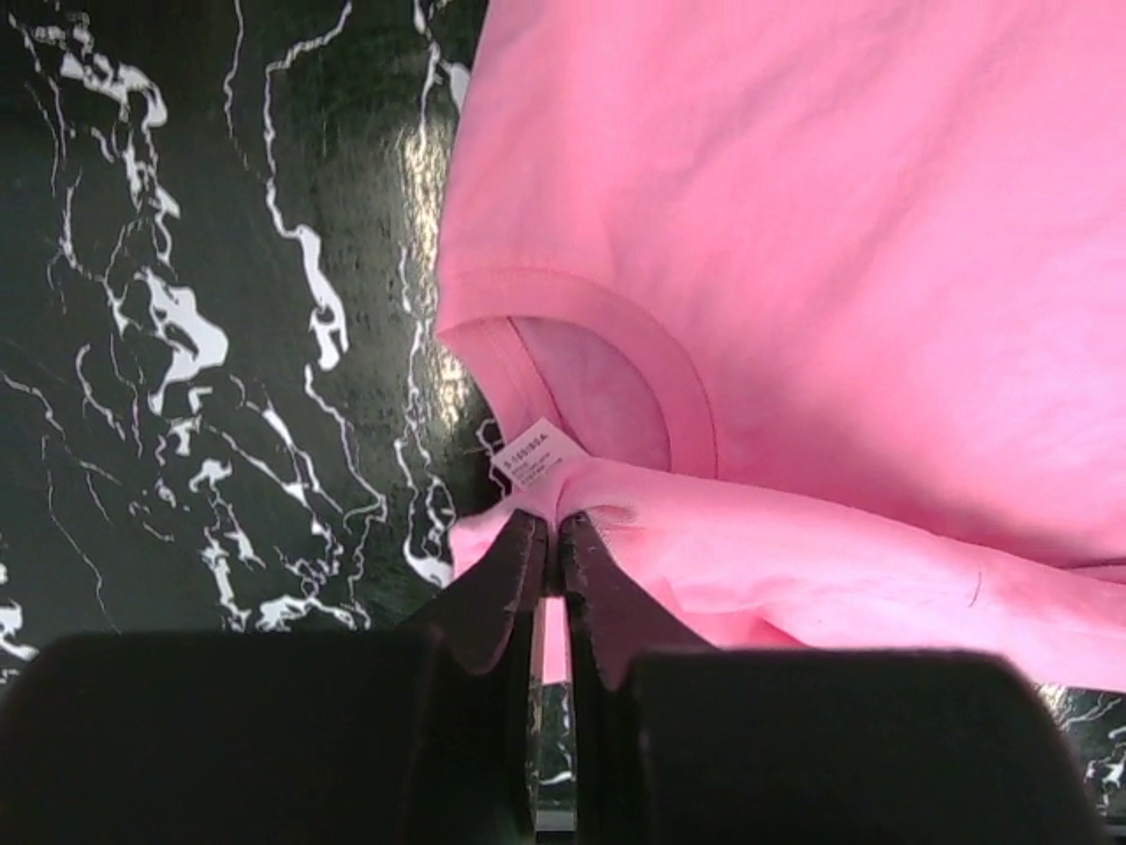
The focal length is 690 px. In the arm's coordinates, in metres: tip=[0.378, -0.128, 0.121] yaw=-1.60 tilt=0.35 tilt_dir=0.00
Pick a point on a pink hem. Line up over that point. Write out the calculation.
Pink hem: pixel (479, 333)
Where the gripper would land: (563, 334)
Error right in the picture: about -0.028 m
Error up in the picture: about 0.003 m
Picture right, in the arm's axes = (cos(yaw), sin(yaw)) = (cos(-1.60), sin(-1.60)) = (-0.029, -1.000)
Picture up, in the arm's axes = (-sin(yaw), cos(yaw)) = (1.000, -0.029)
Move = error right * picture right + error up * picture up = -0.028 * (-0.029, -1.000) + 0.003 * (1.000, -0.029) = (0.004, 0.028) m
Goal = tip + move = (0.378, -0.128) + (0.004, 0.028) = (0.382, -0.100) m
Length of the move = sqrt(0.004^2 + 0.028^2) = 0.028 m
Lined up before the move (within 0.02 m)? 0.028 >= 0.02, so no
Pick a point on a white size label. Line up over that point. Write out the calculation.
White size label: pixel (541, 448)
Where the gripper would land: (563, 334)
Error right in the picture: about -0.008 m
Error up in the picture: about -0.044 m
Picture right, in the arm's axes = (cos(yaw), sin(yaw)) = (cos(-1.60), sin(-1.60)) = (-0.029, -1.000)
Picture up, in the arm's axes = (-sin(yaw), cos(yaw)) = (1.000, -0.029)
Move = error right * picture right + error up * picture up = -0.008 * (-0.029, -1.000) + (-0.044) * (1.000, -0.029) = (-0.044, 0.009) m
Goal = tip + move = (0.378, -0.128) + (-0.044, 0.009) = (0.334, -0.119) m
Length of the move = sqrt((-0.044)^2 + 0.009^2) = 0.045 m
Lined up before the move (within 0.02 m)? 0.045 >= 0.02, so no
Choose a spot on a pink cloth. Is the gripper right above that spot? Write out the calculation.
Pink cloth: pixel (780, 245)
Where the gripper would land: (563, 334)
Error right in the picture: about 0.070 m
Error up in the picture: about 0.034 m
Picture right, in the arm's axes = (cos(yaw), sin(yaw)) = (cos(-1.60), sin(-1.60)) = (-0.029, -1.000)
Picture up, in the arm's axes = (-sin(yaw), cos(yaw)) = (1.000, -0.029)
Move = error right * picture right + error up * picture up = 0.070 * (-0.029, -1.000) + 0.034 * (1.000, -0.029) = (0.032, -0.071) m
Goal = tip + move = (0.378, -0.128) + (0.032, -0.071) = (0.410, -0.199) m
Length of the move = sqrt(0.032^2 + (-0.071)^2) = 0.078 m
Lined up (within 0.02 m)? 0.078 >= 0.02, so no
